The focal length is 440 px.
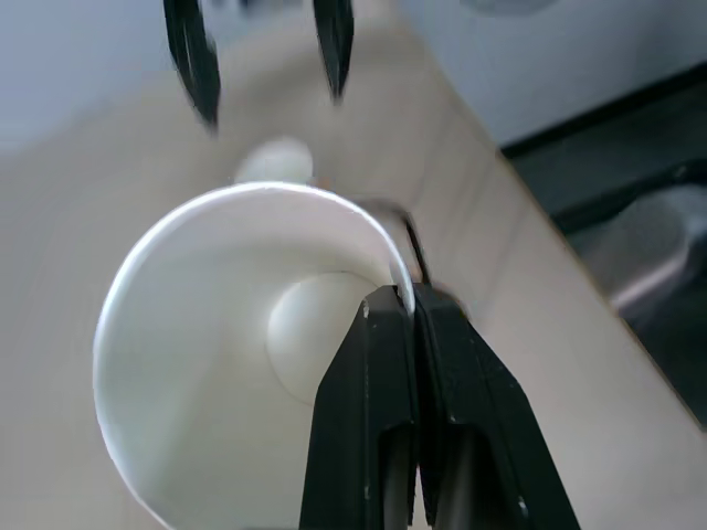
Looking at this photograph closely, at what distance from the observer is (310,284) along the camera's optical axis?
0.150m

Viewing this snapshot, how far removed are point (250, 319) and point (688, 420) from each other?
0.899 ft

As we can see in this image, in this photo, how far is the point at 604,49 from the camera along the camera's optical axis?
3.032 feet

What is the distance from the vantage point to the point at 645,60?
972 millimetres

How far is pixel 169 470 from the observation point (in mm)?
88

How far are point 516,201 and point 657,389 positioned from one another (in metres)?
0.168

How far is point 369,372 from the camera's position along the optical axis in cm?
6.4

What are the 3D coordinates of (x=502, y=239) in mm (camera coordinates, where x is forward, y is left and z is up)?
(347, -118, 22)

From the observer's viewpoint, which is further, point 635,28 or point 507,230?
point 635,28

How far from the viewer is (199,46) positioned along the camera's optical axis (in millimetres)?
211

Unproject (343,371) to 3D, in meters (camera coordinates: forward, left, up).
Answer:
(0.067, 0.002, -0.016)

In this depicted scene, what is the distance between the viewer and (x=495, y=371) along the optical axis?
0.216 feet

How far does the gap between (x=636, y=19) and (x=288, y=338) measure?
3.570 ft

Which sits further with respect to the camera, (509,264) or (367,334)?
(509,264)

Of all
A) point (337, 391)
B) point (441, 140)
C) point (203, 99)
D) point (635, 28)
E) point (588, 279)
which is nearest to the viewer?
point (337, 391)

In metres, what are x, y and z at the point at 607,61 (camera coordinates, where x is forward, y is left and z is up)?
(0.949, -0.559, 0.455)

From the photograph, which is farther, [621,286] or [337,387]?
[621,286]

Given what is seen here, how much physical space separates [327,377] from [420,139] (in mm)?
385

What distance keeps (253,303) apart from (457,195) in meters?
0.276

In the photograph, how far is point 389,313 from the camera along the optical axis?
0.076m

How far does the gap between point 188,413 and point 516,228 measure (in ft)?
0.998

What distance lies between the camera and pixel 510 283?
12.93 inches

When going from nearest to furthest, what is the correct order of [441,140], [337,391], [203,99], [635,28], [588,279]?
1. [337,391]
2. [203,99]
3. [588,279]
4. [441,140]
5. [635,28]
